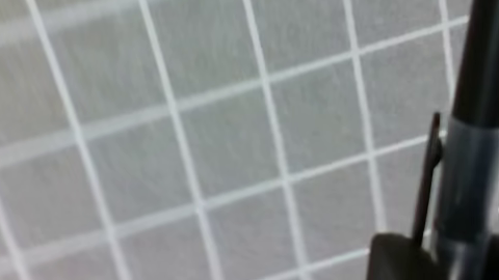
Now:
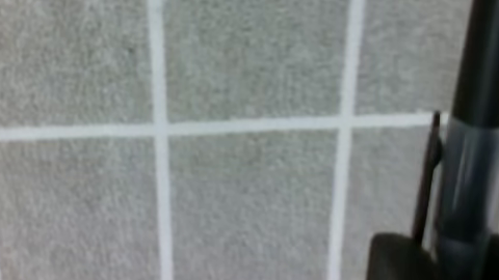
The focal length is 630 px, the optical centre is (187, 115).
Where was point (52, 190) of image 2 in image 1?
[90, 45]
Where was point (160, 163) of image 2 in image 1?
[145, 14]
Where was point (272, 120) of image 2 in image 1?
out of view
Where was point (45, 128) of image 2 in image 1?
[78, 7]
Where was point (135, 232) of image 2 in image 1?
[142, 61]
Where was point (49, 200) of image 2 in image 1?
[90, 52]
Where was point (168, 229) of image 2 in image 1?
[160, 55]
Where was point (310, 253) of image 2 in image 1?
[244, 50]
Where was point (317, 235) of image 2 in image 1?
[244, 38]
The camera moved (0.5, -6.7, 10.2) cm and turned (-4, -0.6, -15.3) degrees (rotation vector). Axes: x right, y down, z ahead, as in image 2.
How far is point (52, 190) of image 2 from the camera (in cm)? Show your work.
In image 1: (90, 45)
Lens distortion: small
Without the rotation = (90, 45) rotated by (4, 0.6, 15.3) degrees = (124, -22)
Shift in y = -22 - 190 = -212 px
Pixels from centre = -22 - 115 = -137 px
Depth = (focal length × move down - pixels from centre × move ahead) / shift = (630 × (-6.7) - (-137) × 10.2) / (-212) = (-4221 - (-1397.4)) / (-212) = -2823.6 / (-212) = 13.3 cm
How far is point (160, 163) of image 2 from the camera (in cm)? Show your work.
In image 1: (145, 14)
Lens distortion: small
Without the rotation = (145, 14) rotated by (4, 0.6, 15.3) degrees = (185, -38)
Shift in y = -38 - 163 = -201 px
Pixels from centre = -38 - 115 = -153 px
Depth = (focal length × move down - pixels from centre × move ahead) / shift = (630 × (-6.7) - (-153) × 10.2) / (-201) = (-4221 - (-1560.6)) / (-201) = -2660.4 / (-201) = 13.2 cm
